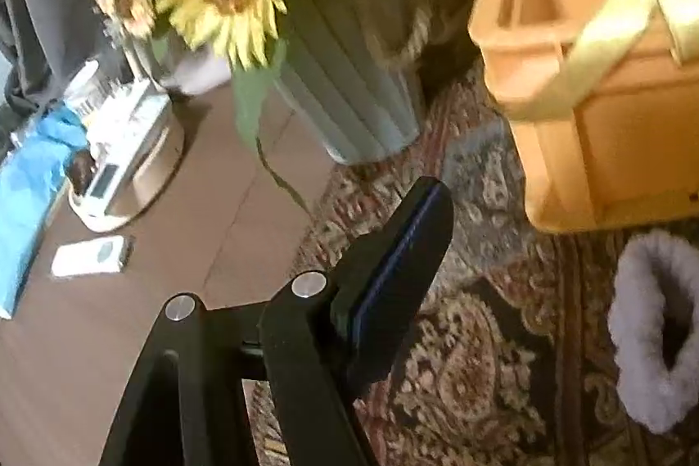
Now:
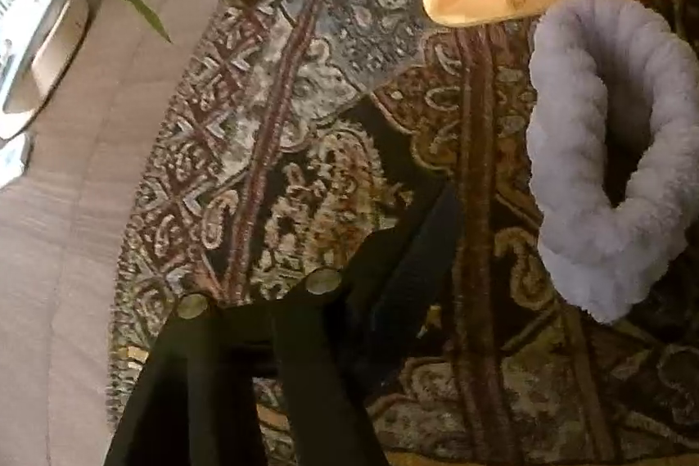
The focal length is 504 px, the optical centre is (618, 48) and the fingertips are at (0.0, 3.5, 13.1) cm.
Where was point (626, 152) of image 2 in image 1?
[675, 334]
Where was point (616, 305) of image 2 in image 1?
[666, 423]
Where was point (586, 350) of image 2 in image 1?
[644, 449]
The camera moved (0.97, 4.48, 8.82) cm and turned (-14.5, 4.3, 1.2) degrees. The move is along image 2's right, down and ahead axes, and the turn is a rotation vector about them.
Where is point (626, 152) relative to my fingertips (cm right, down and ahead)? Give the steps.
Same point in image 1: (675, 334)
Lens distortion: too large to triangulate
Estimated depth ≈ 13.9 cm
Right of the camera = (x − centre x) × depth ÷ focal length = (626 − 618) × 13.9 ÷ 504 = 0.2 cm
Down from the camera = (y − centre y) × depth ÷ focal length = (152 − 48) × 13.9 ÷ 504 = 2.9 cm
From the fingertips = (right, down, depth) − fingertips = (0.2, 2.9, 13.9) − (0.0, 3.5, 13.1) = (0.2, -0.6, 0.8) cm
Is that point where the fingertips would close? maybe
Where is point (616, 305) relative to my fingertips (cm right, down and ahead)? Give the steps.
Same point in image 1: (666, 423)
Lens distortion: too large to triangulate
Estimated depth ≈ 12.6 cm
Right of the camera ≈ 0.0 cm
Down from the camera ≈ 7.1 cm
From the fingertips = (right, down, depth) − fingertips = (0.0, 7.1, 12.6) − (0.0, 3.5, 13.1) = (0.0, 3.6, -0.5) cm
Is that point where the fingertips would close? no
